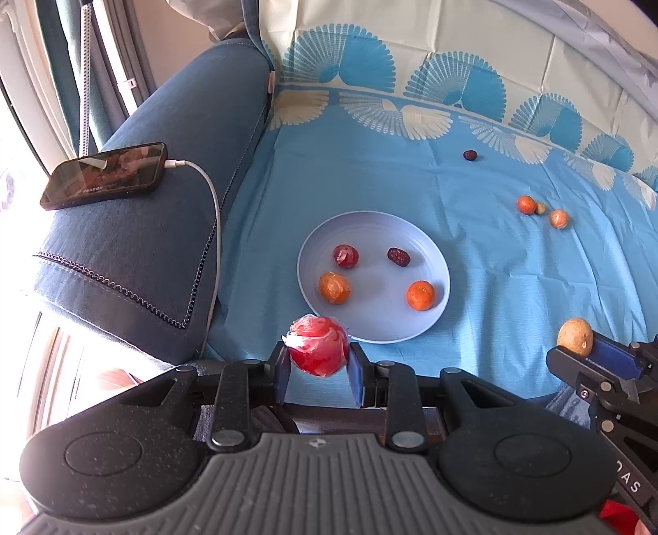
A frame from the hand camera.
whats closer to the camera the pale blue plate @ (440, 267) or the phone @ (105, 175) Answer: the phone
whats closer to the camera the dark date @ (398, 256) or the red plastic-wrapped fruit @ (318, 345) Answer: the red plastic-wrapped fruit
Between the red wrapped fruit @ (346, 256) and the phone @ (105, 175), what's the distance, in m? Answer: 0.307 m
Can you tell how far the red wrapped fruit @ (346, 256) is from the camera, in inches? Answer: 15.2 in
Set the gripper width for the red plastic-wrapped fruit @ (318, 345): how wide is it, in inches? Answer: 1.1 in
